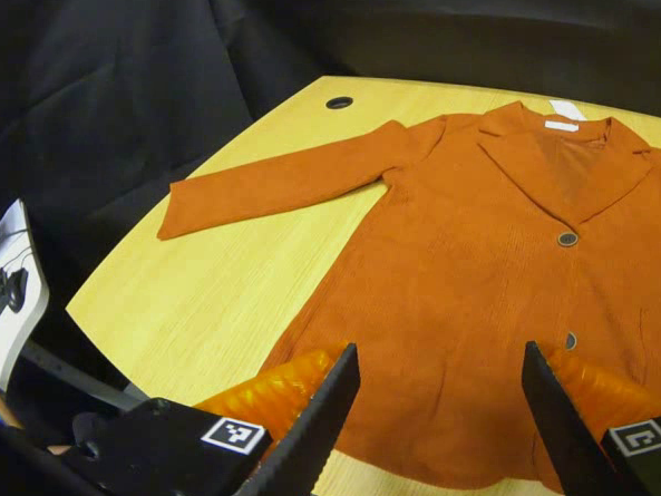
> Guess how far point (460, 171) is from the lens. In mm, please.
Depth: 425 mm.
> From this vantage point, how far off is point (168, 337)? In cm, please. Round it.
Looks like 37 cm.
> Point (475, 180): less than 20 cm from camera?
nope
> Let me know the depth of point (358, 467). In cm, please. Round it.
About 23 cm.
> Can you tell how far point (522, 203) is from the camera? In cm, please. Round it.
Roughly 37 cm from the viewpoint.
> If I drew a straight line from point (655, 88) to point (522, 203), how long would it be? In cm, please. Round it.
Roughly 38 cm in a straight line.
